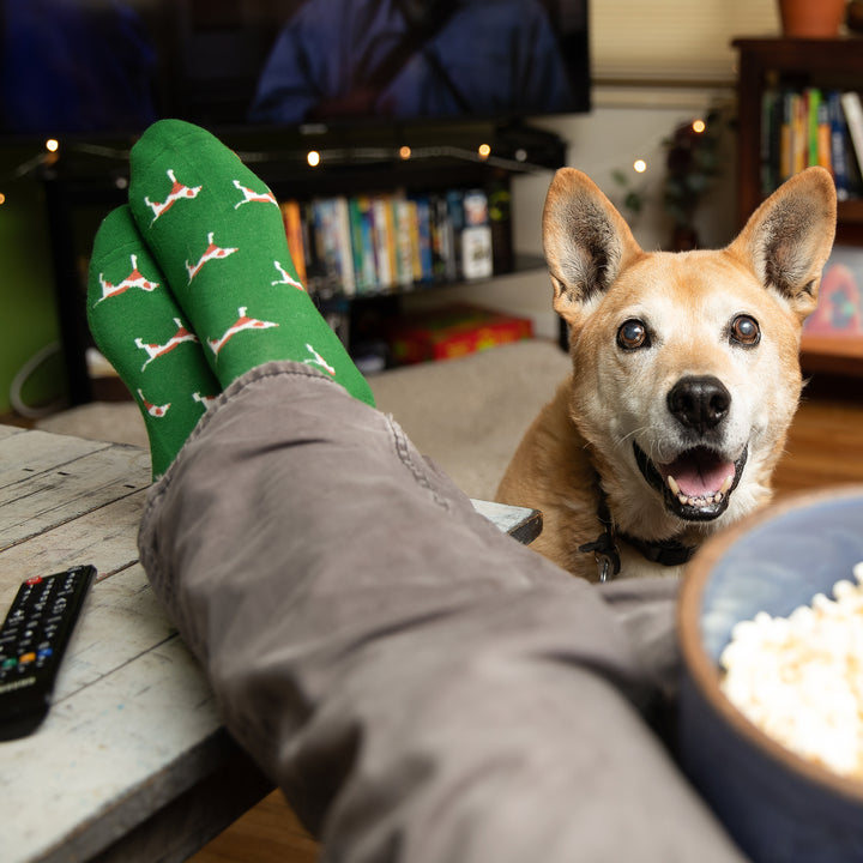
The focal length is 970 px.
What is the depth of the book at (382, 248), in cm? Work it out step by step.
Opposite edges: (381, 197), (388, 289)
Actual size ≈ 30.0 cm
Size in pixels = √((388 − 381)² + (289 − 197)²) = 92 px
Distance = focal length × actual size / size in pixels = 970 × 30.0 / 92 = 316.3 cm
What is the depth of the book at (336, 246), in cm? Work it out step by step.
Opposite edges: (334, 198), (345, 295)
Actual size ≈ 30.6 cm
Size in pixels = √((345 − 334)² + (295 − 198)²) = 98 px
Distance = focal length × actual size / size in pixels = 970 × 30.6 / 98 = 302.9 cm
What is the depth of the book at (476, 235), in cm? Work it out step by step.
Opposite edges: (473, 190), (477, 279)
Actual size ≈ 30.7 cm
Size in pixels = √((477 − 473)² + (279 − 190)²) = 89 px
Distance = focal length × actual size / size in pixels = 970 × 30.7 / 89 = 334.6 cm
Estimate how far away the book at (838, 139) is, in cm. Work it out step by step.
Opposite edges: (835, 92), (844, 200)
Actual size ≈ 32.1 cm
Size in pixels = √((844 − 835)² + (200 − 92)²) = 108 px
Distance = focal length × actual size / size in pixels = 970 × 32.1 / 108 = 288.3 cm
